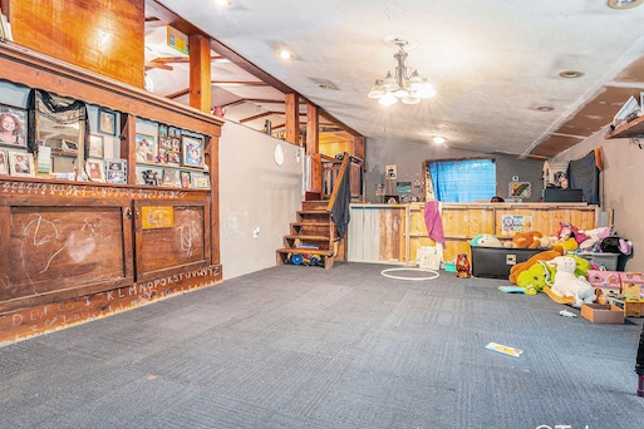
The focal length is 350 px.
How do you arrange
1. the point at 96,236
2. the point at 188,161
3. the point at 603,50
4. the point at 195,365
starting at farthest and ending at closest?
1. the point at 188,161
2. the point at 96,236
3. the point at 603,50
4. the point at 195,365

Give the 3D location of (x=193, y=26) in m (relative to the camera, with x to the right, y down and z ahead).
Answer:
(-1.51, -2.23, 4.12)

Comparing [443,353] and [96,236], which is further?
[96,236]

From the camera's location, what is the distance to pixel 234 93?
7.55m

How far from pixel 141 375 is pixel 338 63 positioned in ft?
12.2

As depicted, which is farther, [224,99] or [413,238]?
[224,99]

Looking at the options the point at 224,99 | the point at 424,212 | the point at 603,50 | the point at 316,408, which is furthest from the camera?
the point at 224,99

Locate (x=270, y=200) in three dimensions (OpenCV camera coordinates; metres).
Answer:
(-0.86, -0.26, 6.02)

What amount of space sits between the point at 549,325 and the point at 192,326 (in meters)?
3.10

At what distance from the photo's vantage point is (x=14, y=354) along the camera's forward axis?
2547 millimetres

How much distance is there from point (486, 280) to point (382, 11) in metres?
3.97

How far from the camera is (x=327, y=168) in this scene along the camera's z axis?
8.25m

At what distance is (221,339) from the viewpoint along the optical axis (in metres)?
2.76

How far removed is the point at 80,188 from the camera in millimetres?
3206

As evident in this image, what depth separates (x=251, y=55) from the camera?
4683 mm

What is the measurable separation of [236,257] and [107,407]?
3.44 m

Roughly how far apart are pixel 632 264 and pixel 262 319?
14.9 ft

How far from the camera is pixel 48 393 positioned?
199cm

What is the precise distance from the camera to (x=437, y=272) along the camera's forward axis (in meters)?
5.69

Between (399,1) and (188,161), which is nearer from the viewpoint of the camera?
(399,1)

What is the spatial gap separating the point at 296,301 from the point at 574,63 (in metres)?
3.53

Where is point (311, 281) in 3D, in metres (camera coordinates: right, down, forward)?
(-0.13, 0.92, 4.92)

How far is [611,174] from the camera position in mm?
4797
